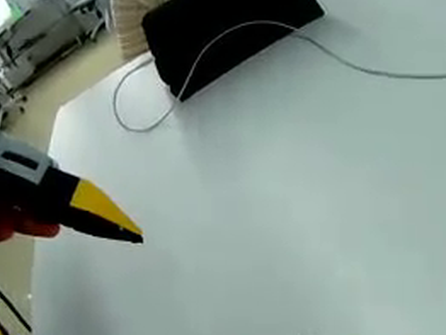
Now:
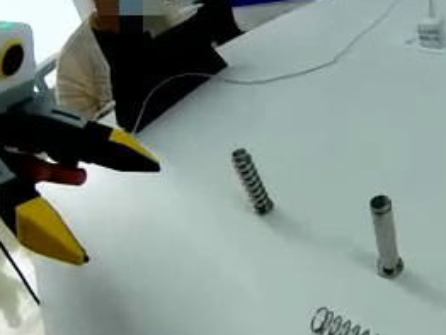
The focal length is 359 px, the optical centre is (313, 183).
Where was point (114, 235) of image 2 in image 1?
[120, 310]
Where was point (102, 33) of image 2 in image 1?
out of view
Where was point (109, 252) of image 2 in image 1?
out of view
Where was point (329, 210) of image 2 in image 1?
out of view
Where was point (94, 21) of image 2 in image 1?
out of view
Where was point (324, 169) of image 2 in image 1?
out of view
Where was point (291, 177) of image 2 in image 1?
out of view
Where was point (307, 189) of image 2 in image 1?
out of view
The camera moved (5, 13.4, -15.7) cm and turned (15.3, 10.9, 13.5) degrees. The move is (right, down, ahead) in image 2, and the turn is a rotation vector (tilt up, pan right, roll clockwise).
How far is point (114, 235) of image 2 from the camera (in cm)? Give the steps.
Same point in image 1: (120, 310)
Lens distortion: too large to triangulate
Depth by eye ~ 32.4 cm
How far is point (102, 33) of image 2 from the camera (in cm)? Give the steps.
Same point in image 1: out of view, so can't triangulate
Depth by eye ~ 76.1 cm
